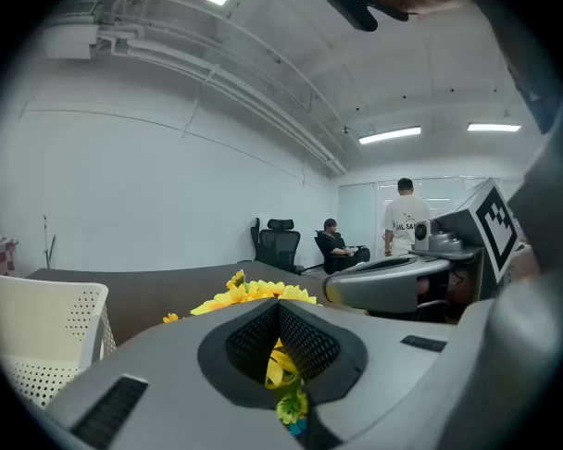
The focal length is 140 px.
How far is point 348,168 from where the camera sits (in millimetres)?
3363

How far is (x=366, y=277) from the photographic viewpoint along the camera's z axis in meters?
0.093

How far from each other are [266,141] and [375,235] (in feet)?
9.955

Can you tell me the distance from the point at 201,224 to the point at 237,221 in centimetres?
48.2

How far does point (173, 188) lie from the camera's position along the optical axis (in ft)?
4.214

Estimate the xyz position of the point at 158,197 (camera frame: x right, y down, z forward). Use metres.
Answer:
(-1.286, -0.290, 1.182)

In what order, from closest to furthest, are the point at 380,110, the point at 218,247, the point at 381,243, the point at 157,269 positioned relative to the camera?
the point at 157,269, the point at 218,247, the point at 380,110, the point at 381,243

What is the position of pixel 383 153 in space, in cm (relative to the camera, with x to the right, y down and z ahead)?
(248.5, -175.7, 275.1)

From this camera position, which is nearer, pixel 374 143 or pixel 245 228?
pixel 245 228

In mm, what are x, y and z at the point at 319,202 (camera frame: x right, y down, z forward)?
(909, -553, 3310)

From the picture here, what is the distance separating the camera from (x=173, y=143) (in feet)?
4.006

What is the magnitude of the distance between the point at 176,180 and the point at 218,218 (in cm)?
67.8

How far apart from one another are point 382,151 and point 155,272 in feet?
14.098

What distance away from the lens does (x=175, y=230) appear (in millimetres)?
1325

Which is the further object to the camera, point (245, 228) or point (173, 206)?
point (245, 228)

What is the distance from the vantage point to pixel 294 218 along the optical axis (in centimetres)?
269.2

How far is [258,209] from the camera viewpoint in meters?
2.103

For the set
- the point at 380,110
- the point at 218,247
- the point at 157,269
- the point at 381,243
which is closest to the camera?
the point at 157,269

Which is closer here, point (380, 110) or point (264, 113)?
point (264, 113)

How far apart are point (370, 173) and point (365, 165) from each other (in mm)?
273

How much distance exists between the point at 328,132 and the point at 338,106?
1.979 ft

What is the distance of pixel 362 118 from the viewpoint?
2.180 metres

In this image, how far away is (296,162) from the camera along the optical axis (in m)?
2.704
